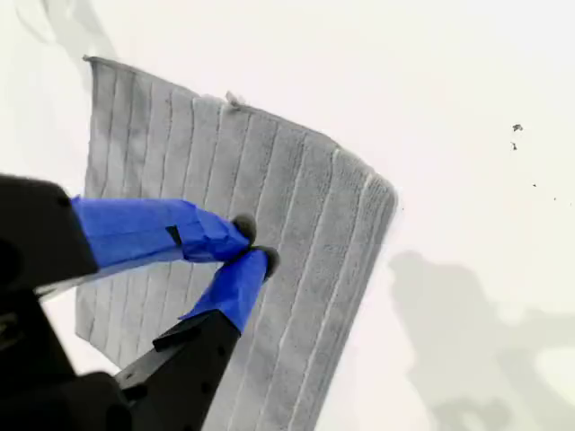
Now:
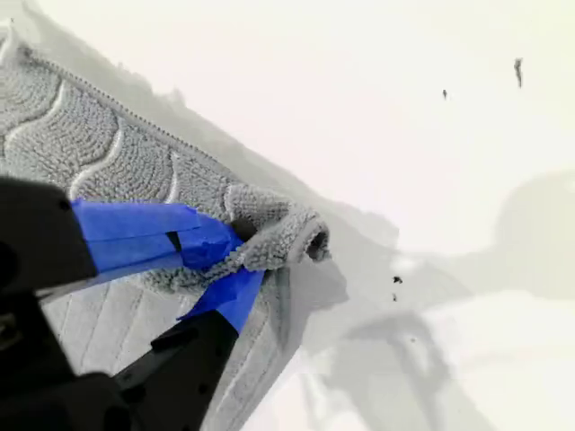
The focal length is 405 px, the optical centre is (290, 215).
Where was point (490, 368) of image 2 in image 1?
out of view
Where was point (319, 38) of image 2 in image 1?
out of view
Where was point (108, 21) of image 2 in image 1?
out of view
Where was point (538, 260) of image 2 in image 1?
out of view
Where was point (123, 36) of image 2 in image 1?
out of view
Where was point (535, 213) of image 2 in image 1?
out of view
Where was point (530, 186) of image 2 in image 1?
out of view
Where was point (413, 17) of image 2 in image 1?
out of view
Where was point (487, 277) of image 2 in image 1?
out of view
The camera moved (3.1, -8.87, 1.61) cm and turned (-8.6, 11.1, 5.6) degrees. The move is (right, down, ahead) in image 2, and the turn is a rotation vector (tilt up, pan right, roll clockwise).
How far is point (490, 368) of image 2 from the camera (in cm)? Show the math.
Same point in image 1: out of view, so can't triangulate
Depth by eye ≈ 17.4 cm
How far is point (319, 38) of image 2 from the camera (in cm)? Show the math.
Same point in image 1: out of view, so can't triangulate
Depth by eye ≈ 16.3 cm
